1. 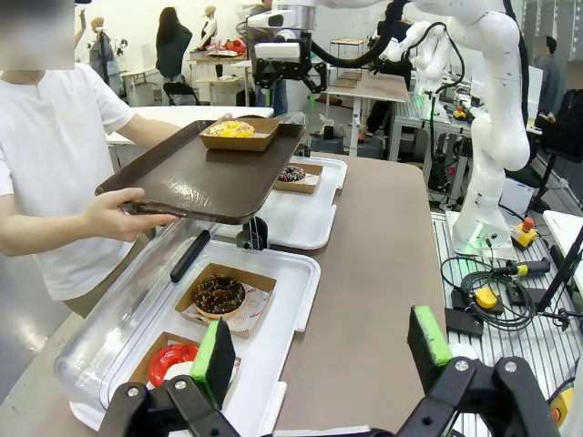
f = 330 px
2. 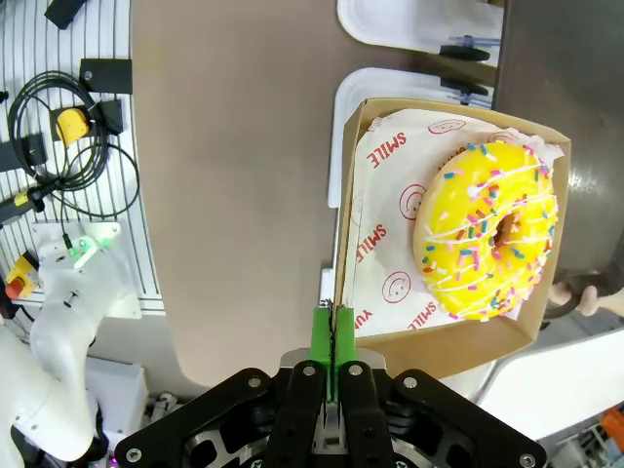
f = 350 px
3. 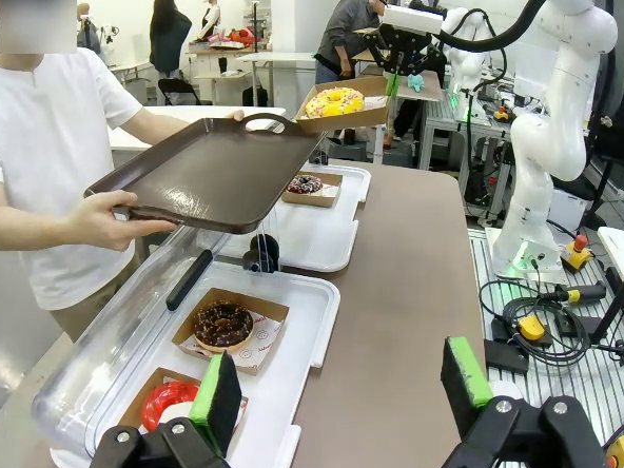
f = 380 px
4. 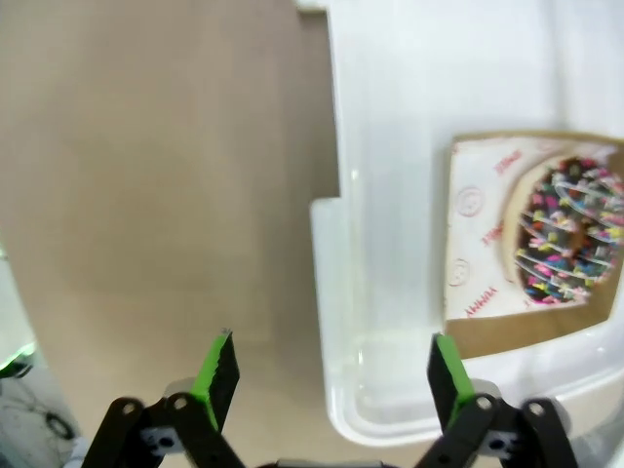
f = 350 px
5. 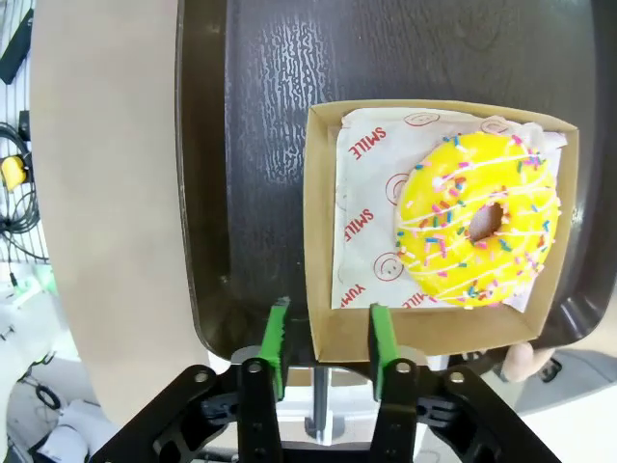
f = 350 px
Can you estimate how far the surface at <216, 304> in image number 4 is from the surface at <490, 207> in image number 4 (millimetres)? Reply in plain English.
roughly 186 millimeters
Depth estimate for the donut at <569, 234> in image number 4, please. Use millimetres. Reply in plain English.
I'd estimate 166 millimeters.
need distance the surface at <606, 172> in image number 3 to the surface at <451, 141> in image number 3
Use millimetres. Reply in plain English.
They're about 1456 millimeters apart.
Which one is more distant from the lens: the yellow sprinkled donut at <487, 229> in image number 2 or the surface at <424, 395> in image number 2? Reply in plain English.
The more distant is the yellow sprinkled donut at <487, 229> in image number 2.
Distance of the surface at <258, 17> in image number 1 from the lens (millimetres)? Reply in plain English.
The depth is 524 millimeters.
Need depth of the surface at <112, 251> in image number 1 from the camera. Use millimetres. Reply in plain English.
722 millimeters from the camera.
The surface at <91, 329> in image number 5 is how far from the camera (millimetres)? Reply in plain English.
I'd estimate 464 millimeters.
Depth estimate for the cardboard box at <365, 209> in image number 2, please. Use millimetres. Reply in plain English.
Somewhere near 168 millimeters.
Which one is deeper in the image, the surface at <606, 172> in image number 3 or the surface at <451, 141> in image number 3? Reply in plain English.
That would be the surface at <451, 141> in image number 3.
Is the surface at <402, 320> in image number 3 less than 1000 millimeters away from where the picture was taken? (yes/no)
yes
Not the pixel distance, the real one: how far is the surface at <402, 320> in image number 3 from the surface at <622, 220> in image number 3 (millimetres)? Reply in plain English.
Roughly 3392 millimeters.
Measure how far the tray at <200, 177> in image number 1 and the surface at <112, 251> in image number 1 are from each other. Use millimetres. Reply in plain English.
I'd say 336 millimeters.
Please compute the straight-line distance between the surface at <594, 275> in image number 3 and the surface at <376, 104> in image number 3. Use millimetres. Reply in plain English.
Around 857 millimeters.
